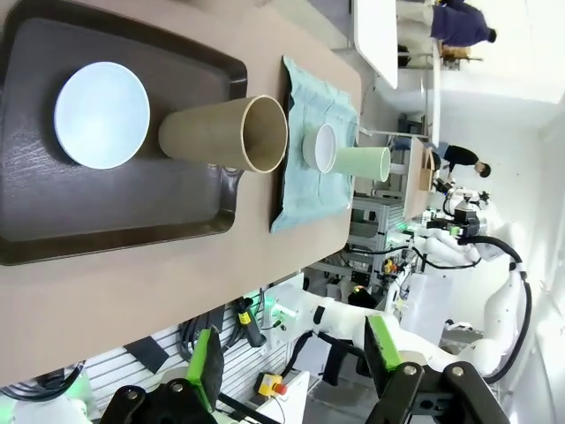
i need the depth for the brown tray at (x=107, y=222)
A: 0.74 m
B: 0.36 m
B
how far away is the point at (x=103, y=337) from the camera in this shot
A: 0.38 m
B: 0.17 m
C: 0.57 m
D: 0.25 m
A
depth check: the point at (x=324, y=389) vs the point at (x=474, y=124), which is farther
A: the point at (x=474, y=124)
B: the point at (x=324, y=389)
A
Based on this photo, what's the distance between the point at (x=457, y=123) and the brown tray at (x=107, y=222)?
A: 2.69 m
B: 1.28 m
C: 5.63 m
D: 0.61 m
C
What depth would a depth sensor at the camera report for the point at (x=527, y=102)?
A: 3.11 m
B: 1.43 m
A
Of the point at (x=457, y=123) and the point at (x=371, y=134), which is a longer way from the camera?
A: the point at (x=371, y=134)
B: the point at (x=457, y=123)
B
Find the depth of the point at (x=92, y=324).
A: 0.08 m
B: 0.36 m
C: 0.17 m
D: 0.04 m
B
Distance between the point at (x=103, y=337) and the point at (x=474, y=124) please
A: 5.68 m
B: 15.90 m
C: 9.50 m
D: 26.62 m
A
